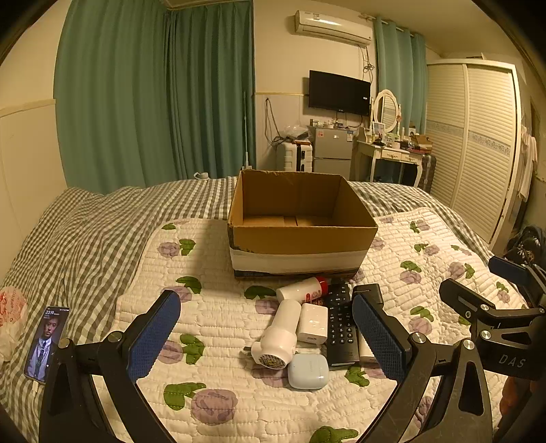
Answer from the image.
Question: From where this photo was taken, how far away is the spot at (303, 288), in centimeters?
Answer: 30.8 cm

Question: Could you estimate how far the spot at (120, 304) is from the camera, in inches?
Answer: 9.1 in

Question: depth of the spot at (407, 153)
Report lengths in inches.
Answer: 69.2 in

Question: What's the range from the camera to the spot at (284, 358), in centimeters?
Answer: 20.1 cm

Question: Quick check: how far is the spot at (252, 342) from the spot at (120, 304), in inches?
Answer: 7.5 in

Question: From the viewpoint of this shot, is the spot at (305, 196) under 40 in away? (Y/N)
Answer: Y

